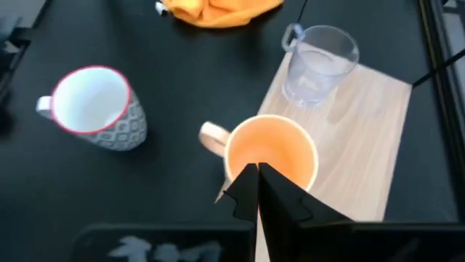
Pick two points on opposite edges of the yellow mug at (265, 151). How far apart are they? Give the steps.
True size ≈ 11.3 cm
Opposite edges: (206, 148), (316, 155)
Apparent size = sqrt((316 - 206)^2 + (155 - 148)^2) = 110 px
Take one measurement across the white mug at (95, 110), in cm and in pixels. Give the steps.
True size ≈ 8.5 cm
Opposite edges: (83, 138), (114, 70)
Apparent size = sqrt((114 - 83)^2 + (138 - 70)^2) = 75 px
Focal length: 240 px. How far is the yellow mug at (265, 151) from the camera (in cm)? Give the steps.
Depth = focal length * true size / apparent size = 240 * 11.3 / 110 = 24.7 cm
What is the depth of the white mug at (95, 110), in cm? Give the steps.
Depth = focal length * true size / apparent size = 240 * 8.5 / 75 = 27.2 cm
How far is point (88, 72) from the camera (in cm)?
26.8
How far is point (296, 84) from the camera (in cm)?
30.6
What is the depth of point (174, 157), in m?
0.35
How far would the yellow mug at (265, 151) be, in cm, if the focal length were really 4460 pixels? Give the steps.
Depth = focal length * true size / apparent size = 4460 * 11.3 / 110 = 458.2 cm
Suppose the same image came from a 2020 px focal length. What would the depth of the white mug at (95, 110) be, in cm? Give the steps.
Depth = focal length * true size / apparent size = 2020 * 8.5 / 75 = 228.9 cm
